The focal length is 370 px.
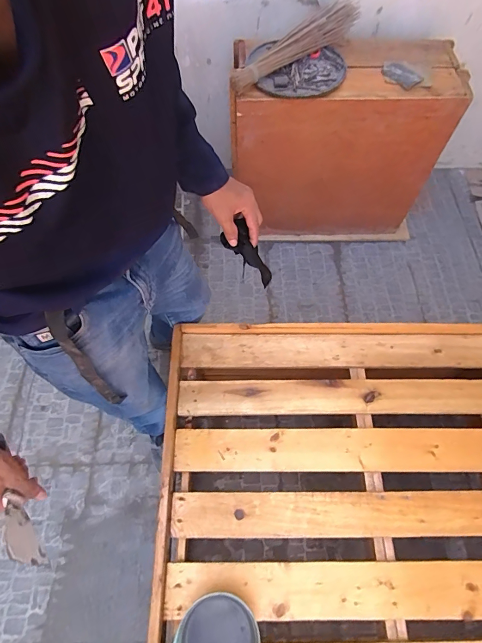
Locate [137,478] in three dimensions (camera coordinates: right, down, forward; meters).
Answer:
(-0.325, 0.495, 1.163)

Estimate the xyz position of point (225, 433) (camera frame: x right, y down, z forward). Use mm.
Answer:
(-36, 263, 862)

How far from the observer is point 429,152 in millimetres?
1205

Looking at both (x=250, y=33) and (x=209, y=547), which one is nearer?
(x=209, y=547)

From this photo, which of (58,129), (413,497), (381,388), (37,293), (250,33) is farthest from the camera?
(250,33)

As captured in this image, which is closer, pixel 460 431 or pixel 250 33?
pixel 460 431

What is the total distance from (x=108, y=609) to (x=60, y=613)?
5.14 inches

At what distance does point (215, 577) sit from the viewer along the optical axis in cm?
73.8

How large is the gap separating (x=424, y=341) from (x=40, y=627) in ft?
4.18

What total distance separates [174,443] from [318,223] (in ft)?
3.37

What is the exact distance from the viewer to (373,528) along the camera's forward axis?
76.2 centimetres

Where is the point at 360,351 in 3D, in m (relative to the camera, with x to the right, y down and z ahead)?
(0.308, 0.076, 0.944)

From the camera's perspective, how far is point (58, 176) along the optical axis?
272mm

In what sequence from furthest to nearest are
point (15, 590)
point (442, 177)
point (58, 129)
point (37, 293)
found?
point (442, 177), point (15, 590), point (37, 293), point (58, 129)

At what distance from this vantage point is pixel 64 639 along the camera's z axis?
985mm

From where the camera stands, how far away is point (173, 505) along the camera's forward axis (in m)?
0.78

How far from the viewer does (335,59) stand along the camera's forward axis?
1.08 meters

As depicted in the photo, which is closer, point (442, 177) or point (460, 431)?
point (460, 431)

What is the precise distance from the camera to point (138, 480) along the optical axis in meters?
1.16

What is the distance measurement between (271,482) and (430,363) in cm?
60.4

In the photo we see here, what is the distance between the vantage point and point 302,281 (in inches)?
58.30

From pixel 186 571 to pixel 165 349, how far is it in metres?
0.70

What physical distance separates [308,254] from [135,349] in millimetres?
997
